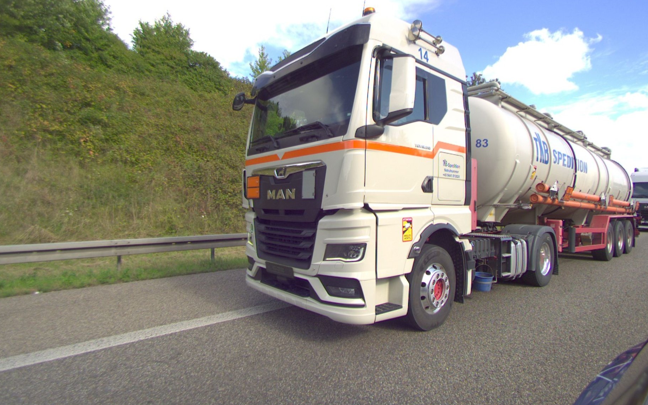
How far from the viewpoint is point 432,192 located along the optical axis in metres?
4.09

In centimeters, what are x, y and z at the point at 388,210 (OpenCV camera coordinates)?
(68, 8, 368)

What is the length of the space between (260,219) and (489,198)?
4.17 meters

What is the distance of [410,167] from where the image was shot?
3.84 metres

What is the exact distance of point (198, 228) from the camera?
11.9 m

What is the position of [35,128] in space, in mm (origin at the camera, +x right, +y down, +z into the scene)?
(-10258, -2545, 12569)

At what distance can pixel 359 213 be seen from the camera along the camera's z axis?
3499mm

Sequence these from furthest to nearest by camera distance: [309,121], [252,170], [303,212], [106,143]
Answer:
1. [106,143]
2. [252,170]
3. [309,121]
4. [303,212]

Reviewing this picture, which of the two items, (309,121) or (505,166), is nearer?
(309,121)

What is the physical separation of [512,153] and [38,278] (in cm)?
994

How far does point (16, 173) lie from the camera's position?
11.0 metres

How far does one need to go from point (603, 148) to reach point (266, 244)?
1255 cm

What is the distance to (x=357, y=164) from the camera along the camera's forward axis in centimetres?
343

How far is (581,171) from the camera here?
27.1 feet

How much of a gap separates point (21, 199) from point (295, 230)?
10054 millimetres

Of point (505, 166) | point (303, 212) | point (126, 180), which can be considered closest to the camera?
point (303, 212)

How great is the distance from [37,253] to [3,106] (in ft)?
34.0

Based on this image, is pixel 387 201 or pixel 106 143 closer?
pixel 387 201

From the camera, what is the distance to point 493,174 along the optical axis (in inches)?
239

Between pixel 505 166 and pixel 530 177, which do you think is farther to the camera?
pixel 530 177

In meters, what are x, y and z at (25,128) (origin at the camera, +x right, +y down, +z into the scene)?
(-10.35, -2.47, 12.23)

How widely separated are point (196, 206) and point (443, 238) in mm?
9749

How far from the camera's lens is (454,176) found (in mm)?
4389
